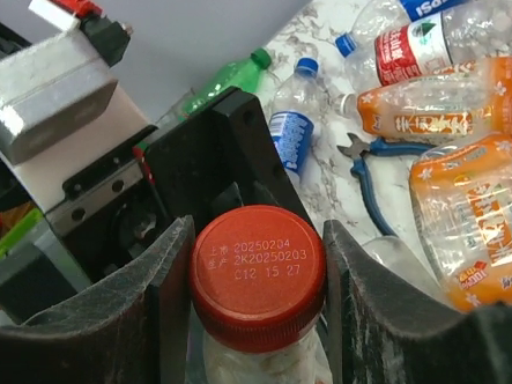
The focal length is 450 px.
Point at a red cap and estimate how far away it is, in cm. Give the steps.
Position in the image: (258, 267)
Endpoints: (257, 206), (257, 352)
Span in pixels = 352 - 206 = 146 px
True span ≈ 4.0 cm
Distance from the camera = focal length · true span / span in pixels = 450 · 4.0 / 146 = 12.3 cm
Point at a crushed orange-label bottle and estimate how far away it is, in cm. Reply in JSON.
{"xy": [473, 189], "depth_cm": 39.2}
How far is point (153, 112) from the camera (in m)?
0.805
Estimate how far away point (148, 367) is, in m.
0.076
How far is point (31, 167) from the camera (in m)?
0.177
